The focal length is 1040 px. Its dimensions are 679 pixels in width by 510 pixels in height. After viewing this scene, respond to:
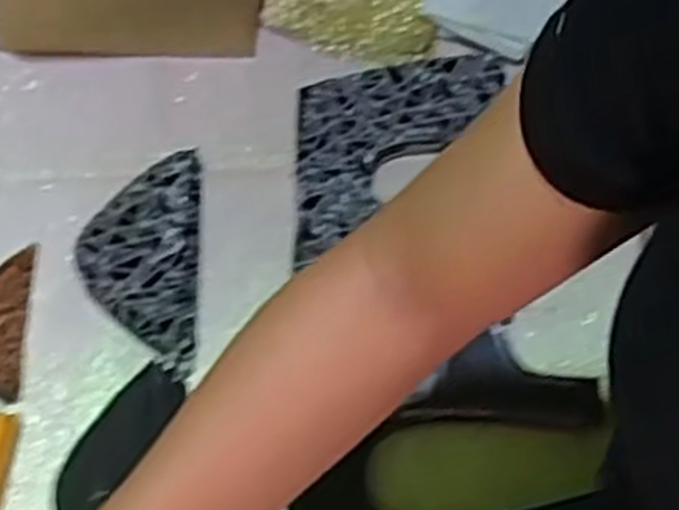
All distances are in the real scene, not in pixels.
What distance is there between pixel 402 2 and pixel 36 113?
0.288 m

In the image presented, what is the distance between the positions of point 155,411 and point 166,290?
7.9 cm

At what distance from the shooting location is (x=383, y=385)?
1.394ft

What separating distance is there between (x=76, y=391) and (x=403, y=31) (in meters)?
0.362

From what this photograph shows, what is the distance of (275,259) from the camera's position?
70.0cm

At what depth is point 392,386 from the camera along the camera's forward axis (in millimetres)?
426

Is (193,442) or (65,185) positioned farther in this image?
(65,185)

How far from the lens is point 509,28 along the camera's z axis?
0.769 meters

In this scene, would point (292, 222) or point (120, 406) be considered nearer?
point (120, 406)

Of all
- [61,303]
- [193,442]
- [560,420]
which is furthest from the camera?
[61,303]

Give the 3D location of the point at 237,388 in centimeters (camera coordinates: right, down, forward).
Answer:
(-4.0, 5.3, 41.6)

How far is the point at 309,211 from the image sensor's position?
677mm

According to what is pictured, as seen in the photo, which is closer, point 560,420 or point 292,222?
point 560,420

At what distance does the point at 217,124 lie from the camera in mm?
746

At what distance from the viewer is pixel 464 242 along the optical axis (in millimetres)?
393

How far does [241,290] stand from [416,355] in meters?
0.280

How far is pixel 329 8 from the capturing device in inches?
31.29

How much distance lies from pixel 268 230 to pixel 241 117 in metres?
0.098

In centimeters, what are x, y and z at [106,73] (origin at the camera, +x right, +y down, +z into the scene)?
(-17.4, -13.6, 77.8)

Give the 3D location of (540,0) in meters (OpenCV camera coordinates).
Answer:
(0.150, -0.191, 0.769)

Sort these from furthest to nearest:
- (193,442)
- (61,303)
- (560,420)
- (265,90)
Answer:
(265,90) > (61,303) > (560,420) > (193,442)

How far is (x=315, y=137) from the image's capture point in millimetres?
701

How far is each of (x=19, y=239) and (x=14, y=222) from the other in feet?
0.046
